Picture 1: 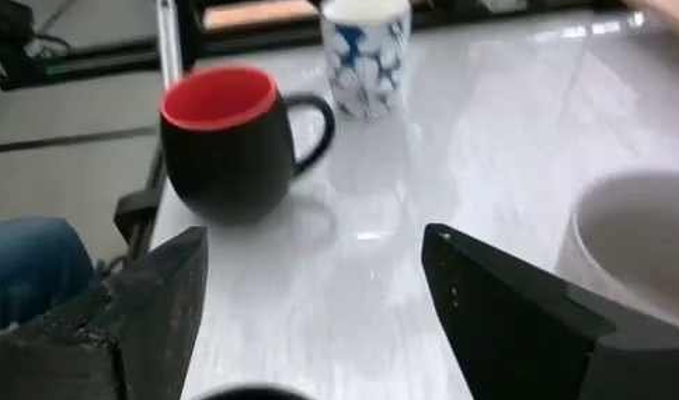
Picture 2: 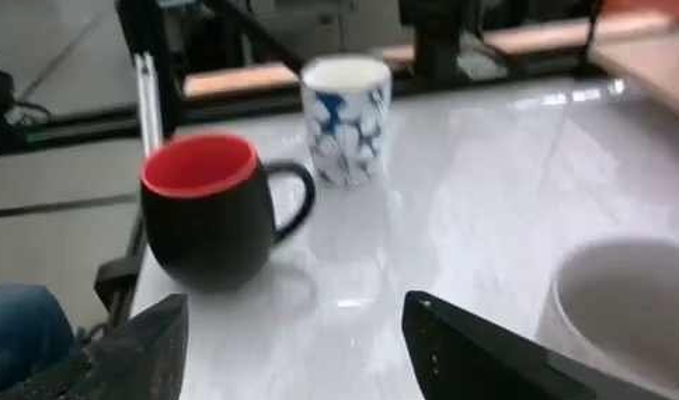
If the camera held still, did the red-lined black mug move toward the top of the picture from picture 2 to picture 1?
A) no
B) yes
B)
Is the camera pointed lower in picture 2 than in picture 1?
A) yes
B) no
B)
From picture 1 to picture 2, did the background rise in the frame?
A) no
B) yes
A)
